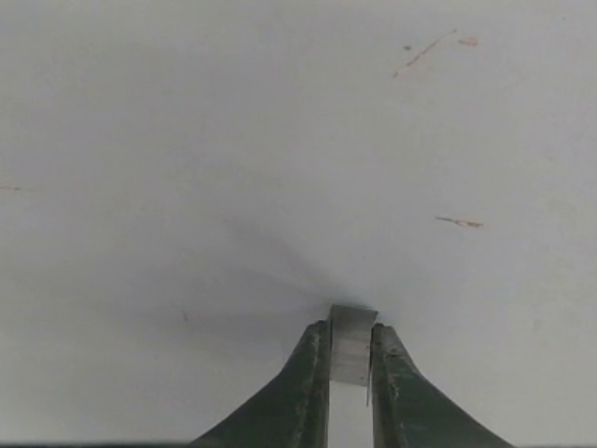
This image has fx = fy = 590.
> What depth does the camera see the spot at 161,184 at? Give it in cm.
15.1 centimetres
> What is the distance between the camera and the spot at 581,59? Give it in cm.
11.2 centimetres
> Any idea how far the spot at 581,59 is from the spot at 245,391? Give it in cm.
12.6 centimetres
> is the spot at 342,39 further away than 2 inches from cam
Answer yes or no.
yes
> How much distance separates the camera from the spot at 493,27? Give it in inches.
4.5 inches
